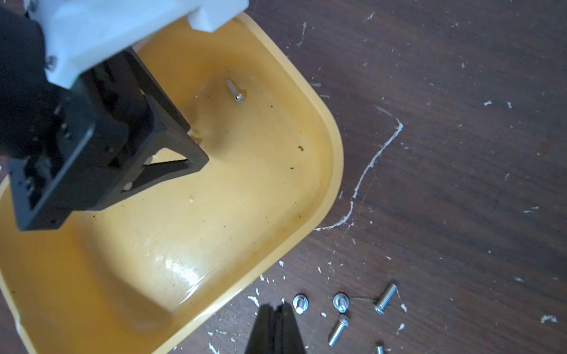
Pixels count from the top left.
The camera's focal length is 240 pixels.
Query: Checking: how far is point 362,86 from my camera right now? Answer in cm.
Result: 20.8 cm
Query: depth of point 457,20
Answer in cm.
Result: 20.6 cm
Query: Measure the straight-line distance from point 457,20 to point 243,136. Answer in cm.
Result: 19.1 cm
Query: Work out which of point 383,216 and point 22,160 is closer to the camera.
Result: point 22,160
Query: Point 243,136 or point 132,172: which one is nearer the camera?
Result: point 132,172
